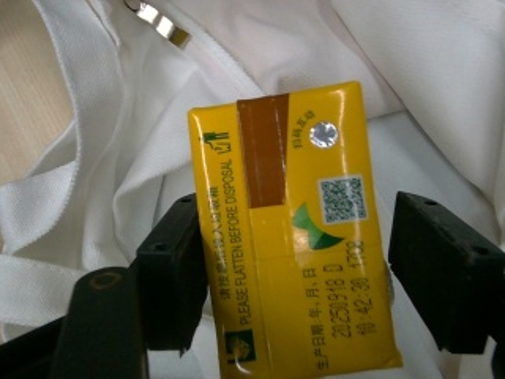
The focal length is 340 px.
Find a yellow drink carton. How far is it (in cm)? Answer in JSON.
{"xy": [294, 229], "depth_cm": 7.4}
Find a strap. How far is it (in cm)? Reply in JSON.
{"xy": [7, 277], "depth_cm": 12.8}
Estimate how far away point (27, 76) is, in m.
0.182
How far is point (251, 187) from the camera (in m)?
0.075
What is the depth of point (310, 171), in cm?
7.4
